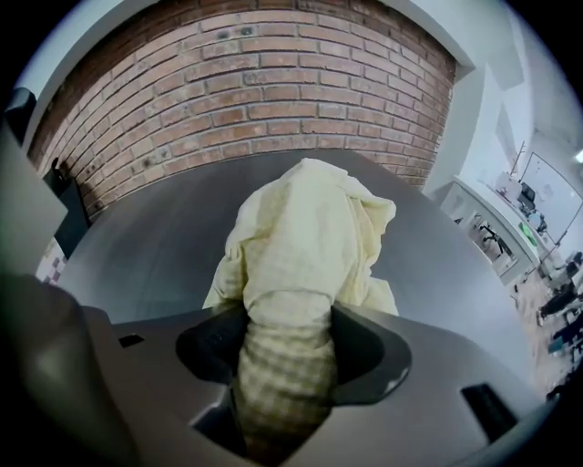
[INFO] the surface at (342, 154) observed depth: 420 millimetres
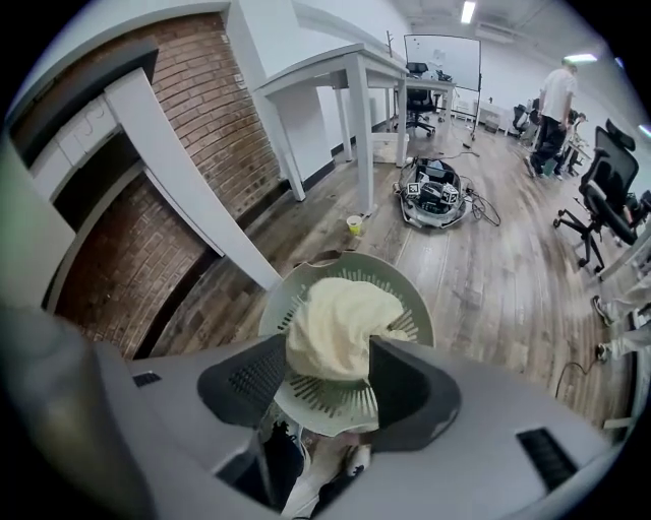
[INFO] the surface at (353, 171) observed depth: 1150 millimetres
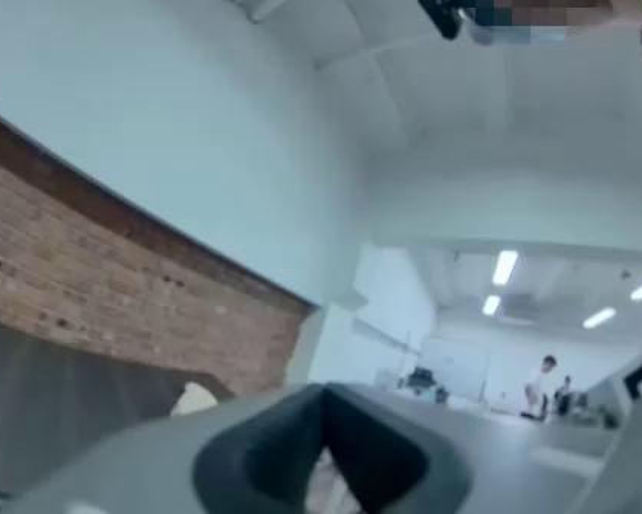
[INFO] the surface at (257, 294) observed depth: 1413 millimetres
